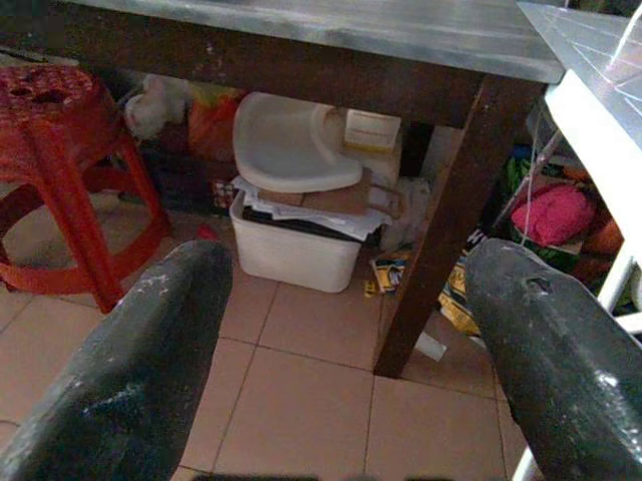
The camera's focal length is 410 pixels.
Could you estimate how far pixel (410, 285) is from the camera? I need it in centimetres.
approximately 66.9 centimeters
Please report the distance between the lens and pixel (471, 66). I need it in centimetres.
approximately 40.4 centimeters
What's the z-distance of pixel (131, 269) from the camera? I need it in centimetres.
approximately 94.1 centimeters
